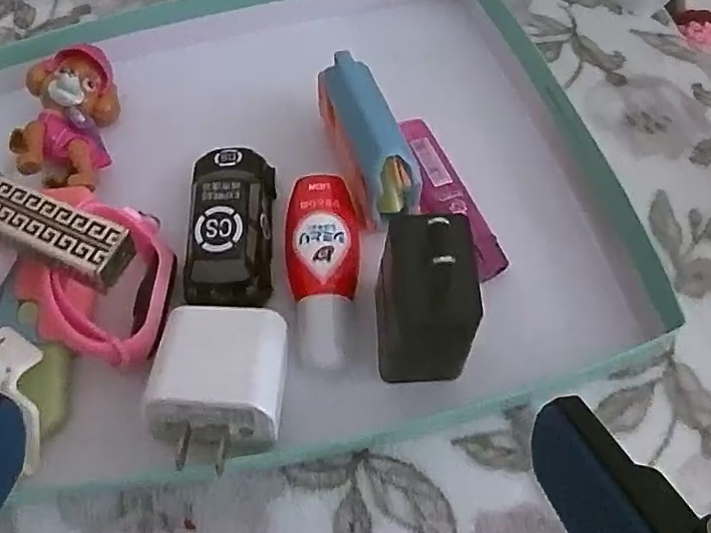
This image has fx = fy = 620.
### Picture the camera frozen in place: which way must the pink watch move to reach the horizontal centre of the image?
right

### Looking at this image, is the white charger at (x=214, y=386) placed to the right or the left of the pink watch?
right

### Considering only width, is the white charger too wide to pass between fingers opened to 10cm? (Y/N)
N

